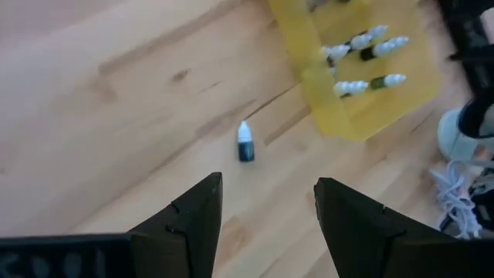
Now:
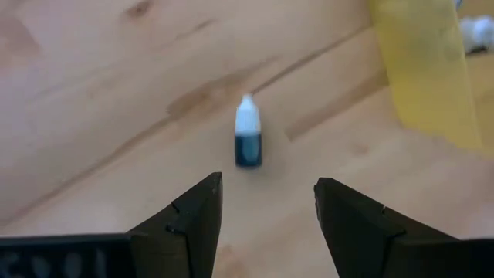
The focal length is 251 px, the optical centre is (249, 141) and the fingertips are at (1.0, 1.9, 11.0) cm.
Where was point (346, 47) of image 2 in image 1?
[290, 93]
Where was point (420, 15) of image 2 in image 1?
[320, 81]
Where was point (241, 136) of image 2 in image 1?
[243, 143]
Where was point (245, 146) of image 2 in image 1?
[246, 148]
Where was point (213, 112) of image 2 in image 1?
[223, 131]
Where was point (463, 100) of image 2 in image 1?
[342, 118]
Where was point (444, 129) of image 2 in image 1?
[338, 131]
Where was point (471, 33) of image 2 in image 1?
[341, 87]
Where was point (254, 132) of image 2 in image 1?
[249, 140]
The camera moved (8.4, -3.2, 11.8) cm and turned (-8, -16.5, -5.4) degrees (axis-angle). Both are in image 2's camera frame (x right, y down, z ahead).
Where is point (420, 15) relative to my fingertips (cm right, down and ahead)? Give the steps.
Match in image 1: (320, 81)
Lens distortion: small, but there's too little parallax to triangulate reliably
Estimated depth: about 13.2 cm
Right of the camera = (x - centre x) * depth / focal length = (420 - 249) * 13.2 / 251 = 9.0 cm
Down from the camera = (y - centre y) * depth / focal length = (15 - 141) * 13.2 / 251 = -6.6 cm
Offset = (right, down, depth) - fingertips = (9.0, -6.6, 13.2) - (1.0, 1.9, 11.0) = (8.0, -8.5, 2.2) cm
Would the fingertips close on that exact spot? no
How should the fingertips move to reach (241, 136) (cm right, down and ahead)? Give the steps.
Match in image 1: (243, 143)
Lens distortion: small
Corrected for the turn = (243, 143) rotated by (8, 16.5, 5.4) degrees = (319, 110)
Disparity in x = 319 - 241 = 78 px
Pixels from centre = 319 - 249 = 70 px
Depth = (focal length * move right - pixels from centre * move ahead) / disparity = (251 * 8.4 - 70 * 11.8) / 78 = (2108.4 - 826) / 78 = 1282.4 / 78 = 16.4 cm
Right of the camera = (x - centre x) * depth / focal length = (241 - 249) * 16.4 / 251 = -0.5 cm
Down from the camera = (y - centre y) * depth / focal length = (136 - 141) * 16.4 / 251 = -0.3 cm
Offset = (right, down, depth) - fingertips = (-0.5, -0.3, 16.4) - (1.0, 1.9, 11.0) = (-1.5, -2.2, 5.4) cm
Would the fingertips close on that exact spot? no
